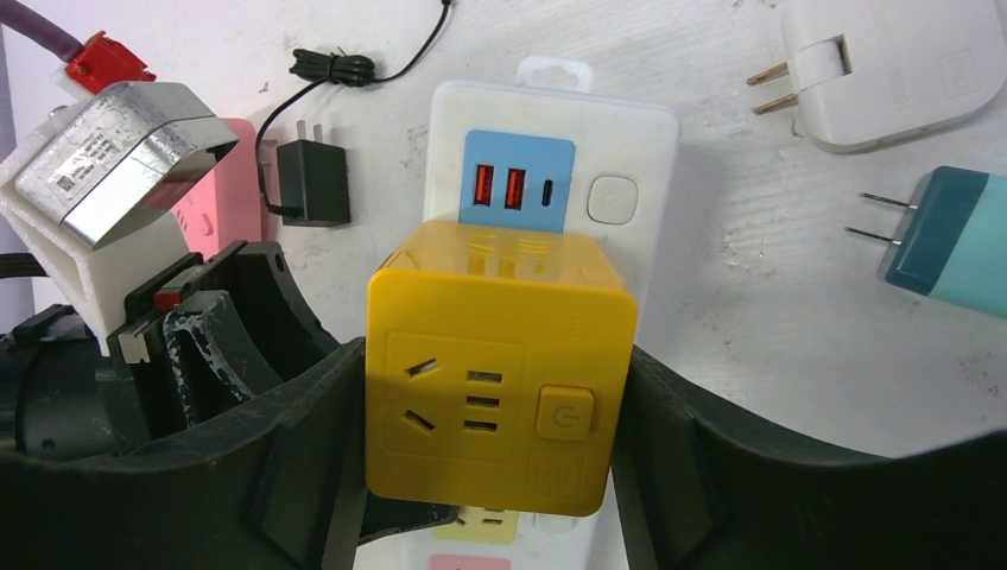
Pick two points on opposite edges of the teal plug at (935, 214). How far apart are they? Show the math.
Actual size ~ 4.2 cm
Edges: (922, 295), (943, 166)
Size in pixels = sqrt((943 - 922)**2 + (295 - 166)**2) = 131 px
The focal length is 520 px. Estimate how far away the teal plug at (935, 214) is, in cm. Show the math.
Distance from the camera = focal length * actual size / size in pixels = 520 * 4.2 / 131 = 16.7 cm
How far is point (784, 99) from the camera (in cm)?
20.2
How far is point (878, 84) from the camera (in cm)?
17.7
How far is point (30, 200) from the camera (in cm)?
12.7
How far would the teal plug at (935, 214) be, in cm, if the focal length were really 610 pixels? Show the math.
Distance from the camera = focal length * actual size / size in pixels = 610 * 4.2 / 131 = 19.6 cm
